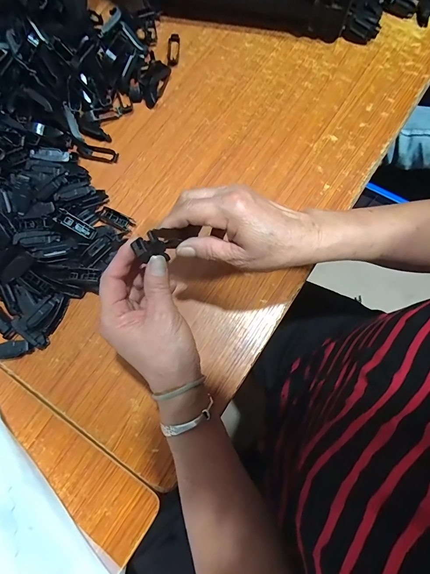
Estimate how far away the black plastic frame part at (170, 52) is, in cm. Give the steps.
Edge pixels: (174, 33), (172, 67)
Physical size ≈ 5.2 cm
Apparent size = √((174 - 172)² + (67 - 33)²) = 34 px
Focal length ≈ 320 px
Distance from the camera = focal length · physical size / apparent size = 320 · 5.2 / 34 = 48.9 cm
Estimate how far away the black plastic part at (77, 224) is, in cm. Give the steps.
Edge pixels: (57, 214), (95, 236)
Physical size ≈ 5.4 cm
Apparent size = √((95 - 57)² + (236 - 214)²) = 44 px
Distance from the camera = focal length · physical size / apparent size = 320 · 5.4 / 44 = 39.3 cm
